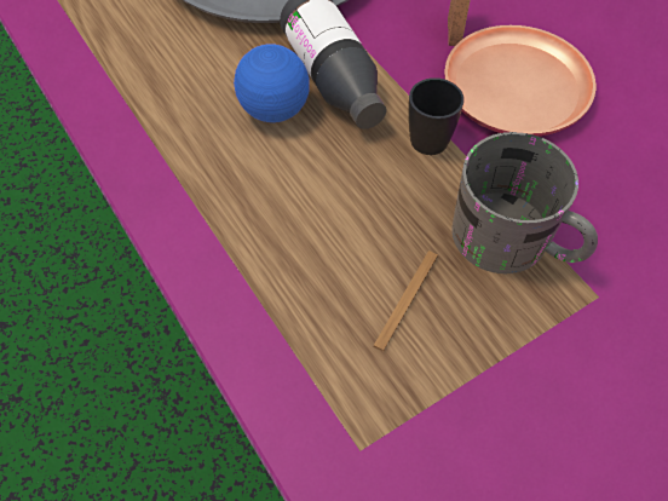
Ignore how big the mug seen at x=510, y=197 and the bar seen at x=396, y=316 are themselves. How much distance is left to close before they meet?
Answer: 0.019 meters.
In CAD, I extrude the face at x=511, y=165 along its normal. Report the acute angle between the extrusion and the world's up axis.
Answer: 88°.
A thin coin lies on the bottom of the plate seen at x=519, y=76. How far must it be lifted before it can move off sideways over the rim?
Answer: 0.012 meters.
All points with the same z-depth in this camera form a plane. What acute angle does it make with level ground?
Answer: 33°.
